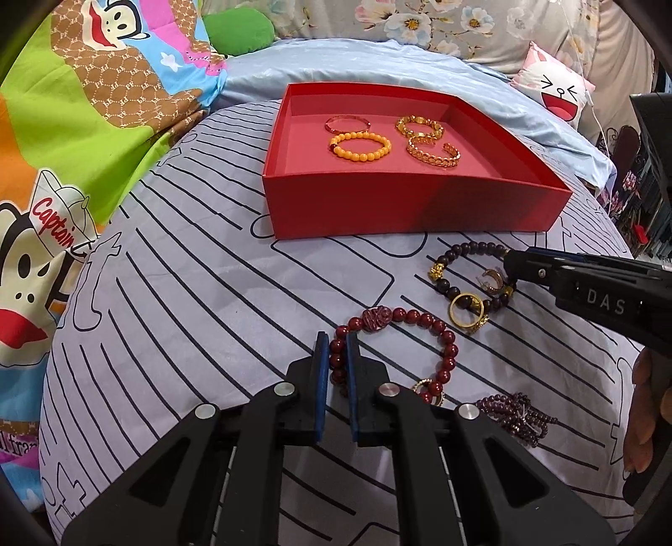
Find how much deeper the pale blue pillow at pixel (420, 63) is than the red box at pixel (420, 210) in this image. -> 16.8 inches
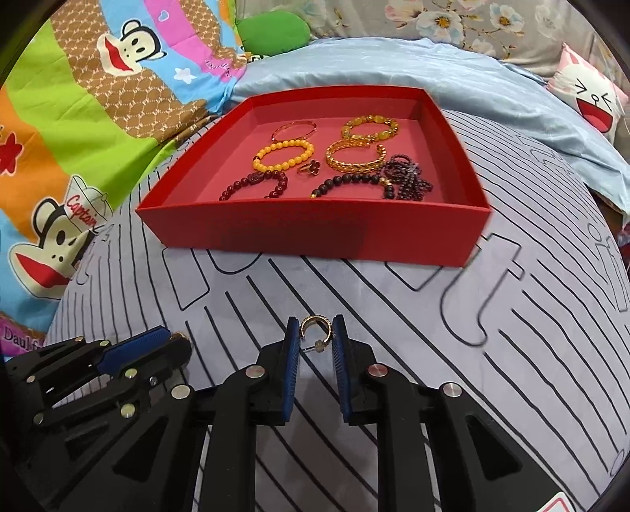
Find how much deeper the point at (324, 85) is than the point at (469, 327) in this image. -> 10.5 inches
